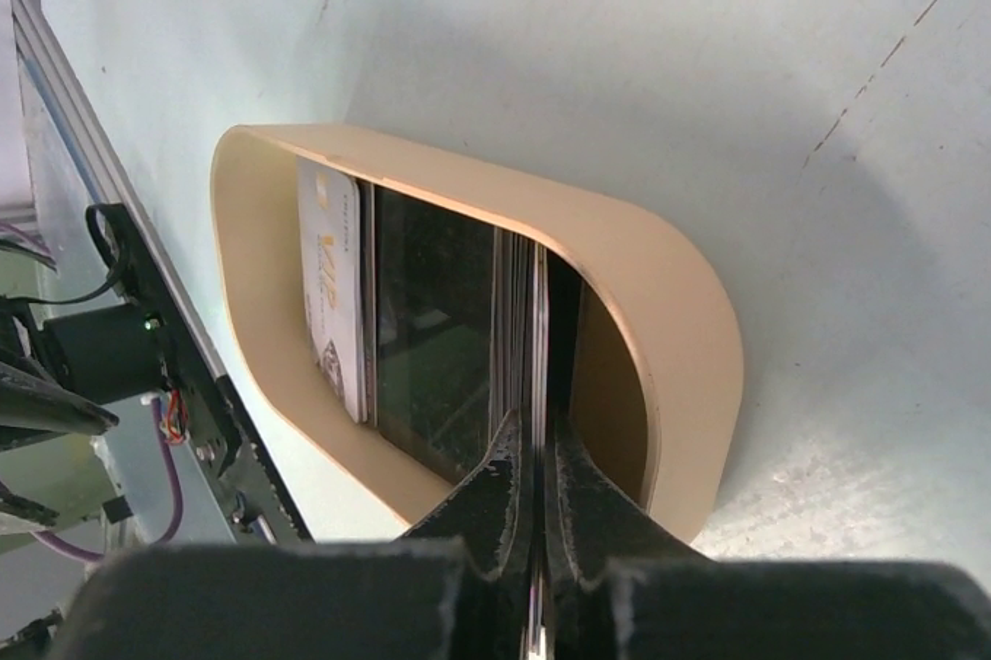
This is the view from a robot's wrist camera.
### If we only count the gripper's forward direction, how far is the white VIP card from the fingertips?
7.9 centimetres.

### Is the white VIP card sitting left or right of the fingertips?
Left.

